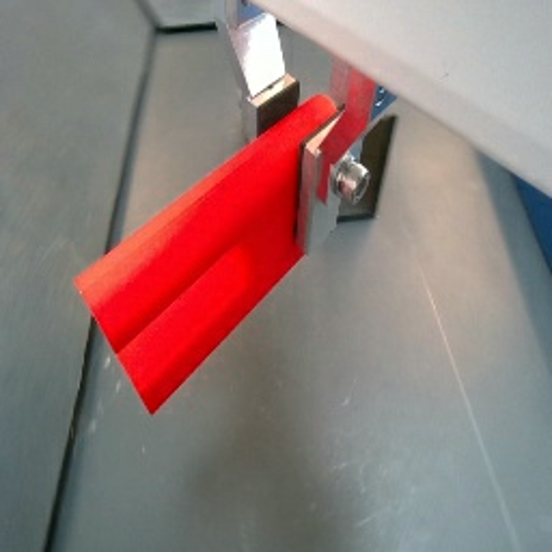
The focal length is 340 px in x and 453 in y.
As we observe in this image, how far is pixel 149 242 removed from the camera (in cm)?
10.5

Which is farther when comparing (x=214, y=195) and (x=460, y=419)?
(x=460, y=419)

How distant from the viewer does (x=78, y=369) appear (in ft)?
0.723

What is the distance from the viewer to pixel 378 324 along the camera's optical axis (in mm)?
242

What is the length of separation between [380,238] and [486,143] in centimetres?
22.6

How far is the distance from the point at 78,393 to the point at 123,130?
0.206 meters

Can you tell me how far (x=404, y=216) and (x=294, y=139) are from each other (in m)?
0.195

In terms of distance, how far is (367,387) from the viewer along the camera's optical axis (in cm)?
22.1

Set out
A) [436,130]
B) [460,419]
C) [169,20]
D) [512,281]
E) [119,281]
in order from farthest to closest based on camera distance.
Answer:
1. [169,20]
2. [436,130]
3. [512,281]
4. [460,419]
5. [119,281]

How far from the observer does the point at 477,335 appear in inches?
9.29

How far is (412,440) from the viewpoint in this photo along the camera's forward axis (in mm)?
204

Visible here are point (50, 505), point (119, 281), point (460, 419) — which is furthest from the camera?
point (460, 419)

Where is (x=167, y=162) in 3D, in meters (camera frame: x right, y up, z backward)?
(-0.102, 0.086, -0.334)

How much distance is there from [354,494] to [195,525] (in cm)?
9.1

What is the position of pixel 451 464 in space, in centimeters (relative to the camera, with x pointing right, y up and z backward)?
(10.7, -8.3, -19.7)

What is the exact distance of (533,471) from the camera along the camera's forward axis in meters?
0.195

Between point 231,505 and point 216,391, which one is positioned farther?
point 216,391

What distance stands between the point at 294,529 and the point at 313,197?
13.8cm

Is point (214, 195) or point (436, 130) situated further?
point (436, 130)

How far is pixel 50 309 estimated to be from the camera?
8.76 inches

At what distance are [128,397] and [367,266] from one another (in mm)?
189

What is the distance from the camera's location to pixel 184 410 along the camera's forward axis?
218 mm

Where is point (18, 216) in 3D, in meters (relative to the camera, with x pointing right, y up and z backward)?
(-0.173, 0.032, -0.231)
